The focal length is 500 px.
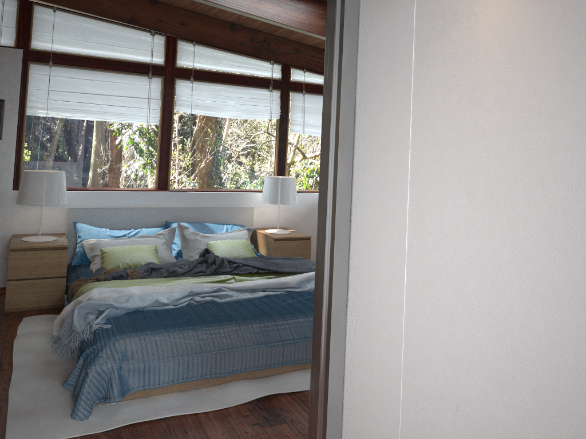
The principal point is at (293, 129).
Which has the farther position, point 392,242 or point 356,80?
point 356,80

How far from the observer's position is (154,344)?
9.06 ft

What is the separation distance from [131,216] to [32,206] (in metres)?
0.88

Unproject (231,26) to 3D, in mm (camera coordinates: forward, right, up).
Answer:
(5655, -697, 1168)

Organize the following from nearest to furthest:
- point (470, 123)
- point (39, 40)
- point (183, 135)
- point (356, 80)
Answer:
point (470, 123), point (356, 80), point (39, 40), point (183, 135)

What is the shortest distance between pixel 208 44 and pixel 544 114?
492 cm

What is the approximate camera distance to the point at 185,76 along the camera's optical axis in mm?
5363

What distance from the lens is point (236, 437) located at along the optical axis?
7.73ft

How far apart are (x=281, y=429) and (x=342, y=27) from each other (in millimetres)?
2068

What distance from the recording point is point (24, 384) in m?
2.71

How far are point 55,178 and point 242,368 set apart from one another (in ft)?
7.84

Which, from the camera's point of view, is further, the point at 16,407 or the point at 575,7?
the point at 16,407

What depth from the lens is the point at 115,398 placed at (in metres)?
2.48

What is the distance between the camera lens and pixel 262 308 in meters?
3.37

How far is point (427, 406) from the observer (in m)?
1.05

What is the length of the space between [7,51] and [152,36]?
1.34 m

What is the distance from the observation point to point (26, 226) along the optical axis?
4.53m

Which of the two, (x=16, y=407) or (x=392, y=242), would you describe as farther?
(x=16, y=407)

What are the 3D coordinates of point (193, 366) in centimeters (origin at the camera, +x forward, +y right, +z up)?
(276, -55, -131)

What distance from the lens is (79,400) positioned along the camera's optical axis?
2.45m

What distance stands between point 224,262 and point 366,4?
301 centimetres

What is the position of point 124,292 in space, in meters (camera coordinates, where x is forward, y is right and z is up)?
(3.29, -1.11, -1.08)

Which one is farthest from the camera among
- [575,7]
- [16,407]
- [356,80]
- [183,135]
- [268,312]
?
[183,135]
